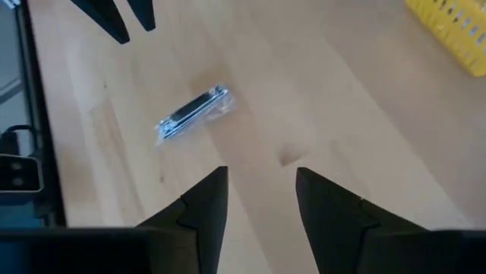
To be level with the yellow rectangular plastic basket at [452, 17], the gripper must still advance 0.09 meters.
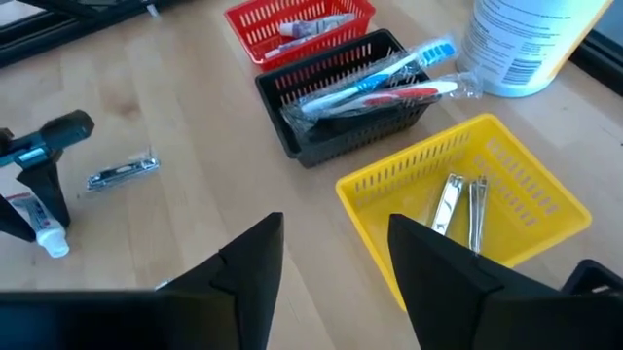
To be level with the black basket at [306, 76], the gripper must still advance 0.27 meters.
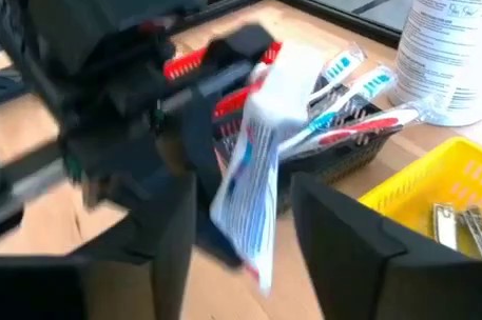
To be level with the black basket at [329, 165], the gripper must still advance 0.16 meters.
